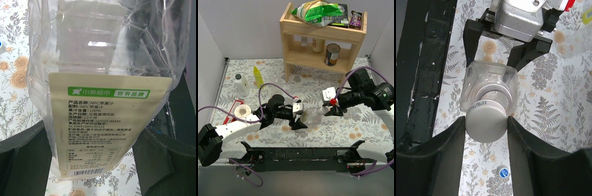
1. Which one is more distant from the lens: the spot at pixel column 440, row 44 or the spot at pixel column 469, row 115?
The spot at pixel column 440, row 44
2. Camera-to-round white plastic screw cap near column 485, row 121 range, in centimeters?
About 15.0 centimeters
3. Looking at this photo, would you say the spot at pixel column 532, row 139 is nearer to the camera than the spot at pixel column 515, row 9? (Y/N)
Y
